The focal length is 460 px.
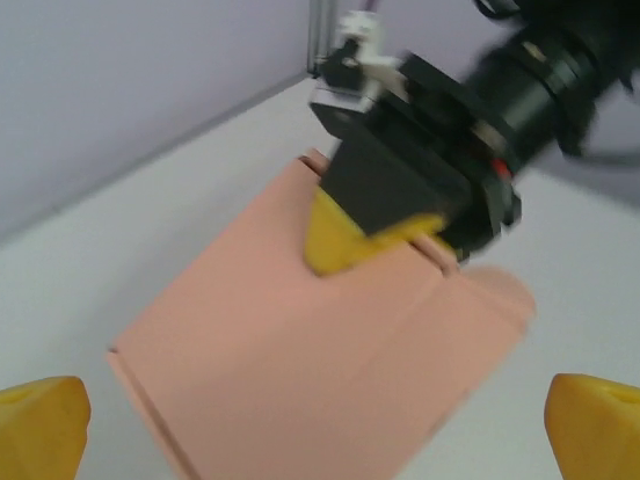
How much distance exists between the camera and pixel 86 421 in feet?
0.311

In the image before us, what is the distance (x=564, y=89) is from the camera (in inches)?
8.04

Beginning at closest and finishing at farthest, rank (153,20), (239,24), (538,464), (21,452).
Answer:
1. (21,452)
2. (538,464)
3. (153,20)
4. (239,24)

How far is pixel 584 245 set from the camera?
1.767ft

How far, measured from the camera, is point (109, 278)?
1.437ft

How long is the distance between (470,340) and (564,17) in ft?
0.478

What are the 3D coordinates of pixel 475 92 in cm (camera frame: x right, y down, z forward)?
(7.2, -6.8, 21.0)

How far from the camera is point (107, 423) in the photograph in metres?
0.342

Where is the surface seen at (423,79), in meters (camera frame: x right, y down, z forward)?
(0.047, -0.072, 0.205)

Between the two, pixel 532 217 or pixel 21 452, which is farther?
pixel 532 217

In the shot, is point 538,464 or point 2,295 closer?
point 538,464

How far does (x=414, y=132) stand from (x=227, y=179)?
1.301 feet

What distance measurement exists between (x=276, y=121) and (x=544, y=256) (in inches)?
15.72

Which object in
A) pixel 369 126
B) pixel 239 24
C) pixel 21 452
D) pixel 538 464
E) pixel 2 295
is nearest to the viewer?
pixel 21 452

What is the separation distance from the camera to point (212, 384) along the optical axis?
0.205m

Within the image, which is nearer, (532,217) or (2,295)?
(2,295)

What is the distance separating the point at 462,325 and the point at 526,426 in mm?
245

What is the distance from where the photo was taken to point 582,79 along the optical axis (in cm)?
20.5

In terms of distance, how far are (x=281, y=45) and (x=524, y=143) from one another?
62.8 cm

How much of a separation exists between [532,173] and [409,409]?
21.31 inches

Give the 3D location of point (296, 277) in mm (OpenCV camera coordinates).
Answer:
(-11, 17, 212)

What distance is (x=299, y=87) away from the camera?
2.454 ft

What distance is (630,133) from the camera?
0.553 meters
